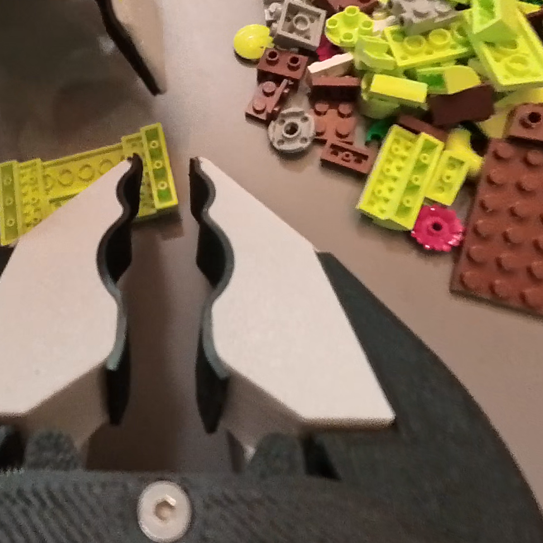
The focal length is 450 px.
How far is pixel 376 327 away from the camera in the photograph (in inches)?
3.36

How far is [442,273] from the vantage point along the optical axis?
6.21 inches

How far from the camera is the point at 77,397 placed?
0.066 metres

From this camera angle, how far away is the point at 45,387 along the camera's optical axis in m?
0.064

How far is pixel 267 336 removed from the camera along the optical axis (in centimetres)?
7.9

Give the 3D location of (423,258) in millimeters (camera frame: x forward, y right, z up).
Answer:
(158, 45, 6)

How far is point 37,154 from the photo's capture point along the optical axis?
157 mm

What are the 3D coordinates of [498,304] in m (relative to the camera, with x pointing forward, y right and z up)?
(0.157, 0.064, -0.007)

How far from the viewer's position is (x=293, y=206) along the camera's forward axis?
159 mm

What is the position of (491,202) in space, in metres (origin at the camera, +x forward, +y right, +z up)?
(0.151, 0.063, 0.023)

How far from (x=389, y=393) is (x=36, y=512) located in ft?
0.166

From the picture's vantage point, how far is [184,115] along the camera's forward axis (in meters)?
0.162

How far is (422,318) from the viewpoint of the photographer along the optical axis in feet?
0.509
